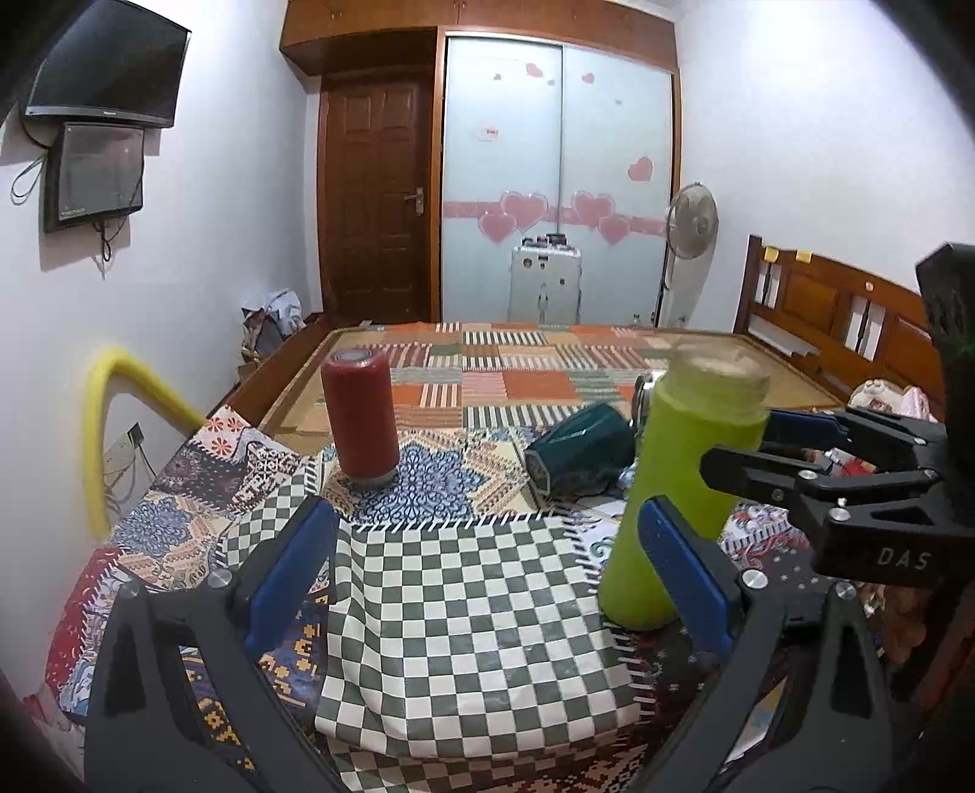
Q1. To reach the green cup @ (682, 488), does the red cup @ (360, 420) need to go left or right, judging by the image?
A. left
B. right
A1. B

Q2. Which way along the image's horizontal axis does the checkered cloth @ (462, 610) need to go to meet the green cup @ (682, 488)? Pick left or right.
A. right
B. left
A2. A

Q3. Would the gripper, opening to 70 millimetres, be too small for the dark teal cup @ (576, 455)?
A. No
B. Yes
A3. B

